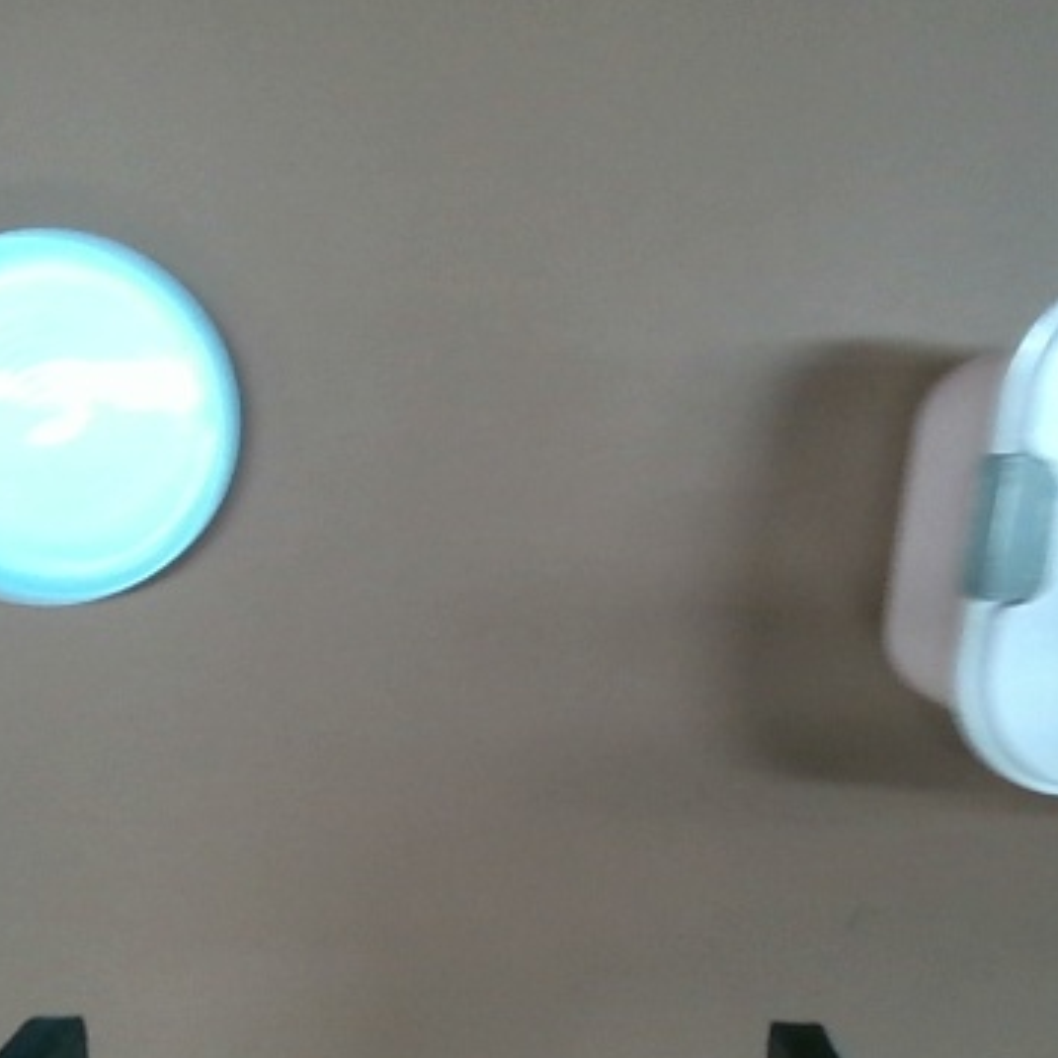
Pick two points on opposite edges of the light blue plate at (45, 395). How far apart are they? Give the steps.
Actual size ≈ 18.7 cm
Edge pixels: (45, 232), (45, 603)
Size in pixels = 603 - 232 = 371 px
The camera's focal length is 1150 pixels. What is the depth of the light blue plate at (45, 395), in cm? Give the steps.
Depth = focal length · actual size / size in pixels = 1150 · 18.7 / 371 = 58.0 cm
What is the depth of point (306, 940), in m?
0.659
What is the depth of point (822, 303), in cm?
63.8
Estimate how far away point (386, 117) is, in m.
0.596
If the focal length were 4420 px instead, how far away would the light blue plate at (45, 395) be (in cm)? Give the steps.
Depth = focal length · actual size / size in pixels = 4420 · 18.7 / 371 = 222.8 cm
